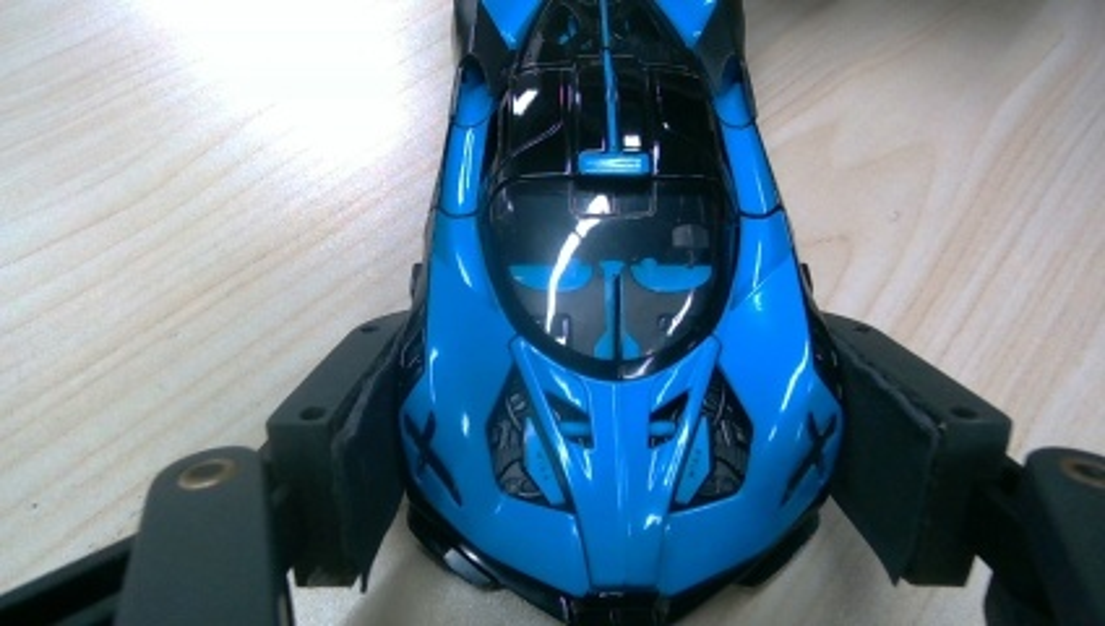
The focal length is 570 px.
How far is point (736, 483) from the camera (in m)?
0.071
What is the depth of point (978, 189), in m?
0.138
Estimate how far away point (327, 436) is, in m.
0.063
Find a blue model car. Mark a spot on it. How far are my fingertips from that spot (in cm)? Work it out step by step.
Where the fingertips would meet: pixel (601, 350), depth: about 11.4 cm
Blue model car: pixel (618, 413), depth: about 7.1 cm
Ahead = object depth - fingertip depth = 7.1 - 11.4 = -4.3 cm
Right of the fingertips: about -0.1 cm
Down from the fingertips: about 0.5 cm
Distance = sqrt(ahead^2 + right^2 + down^2) = sqrt((-4.3)^2 + (-0.1)^2 + 0.5^2) = 4.3 cm
